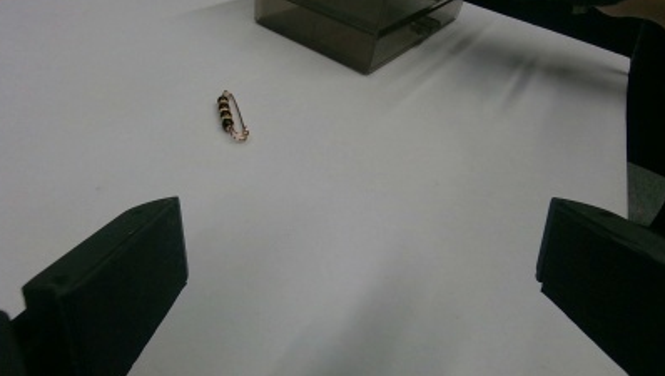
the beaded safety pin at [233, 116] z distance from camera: 24.6 centimeters
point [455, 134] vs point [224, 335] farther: point [455, 134]
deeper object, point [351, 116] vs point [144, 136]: point [351, 116]
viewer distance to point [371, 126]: 26.7 centimeters
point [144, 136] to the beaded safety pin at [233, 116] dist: 5.7 centimeters
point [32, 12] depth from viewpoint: 29.5 centimeters
